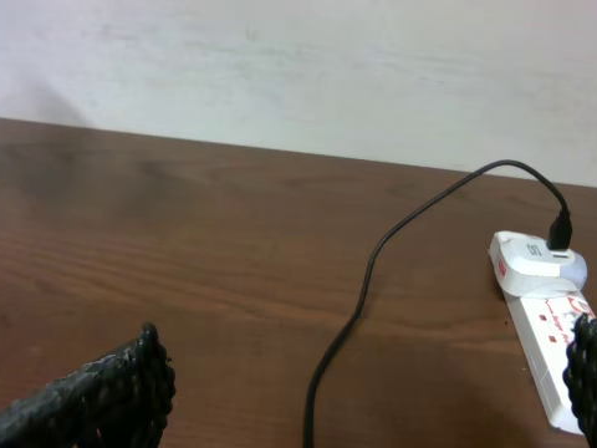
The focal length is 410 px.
The white adapter at (542, 274), relative to the gripper: left side or right side? Answer in a sentence. -> The white adapter at (542, 274) lies to the gripper's right.
How far must the jaws travel forward to reach the level of the white adapter at (542, 274)? Round it. Answer in a sentence. -> Looking down the gripper's axis, the fingertips are behind the white adapter at (542, 274) by 21 cm.
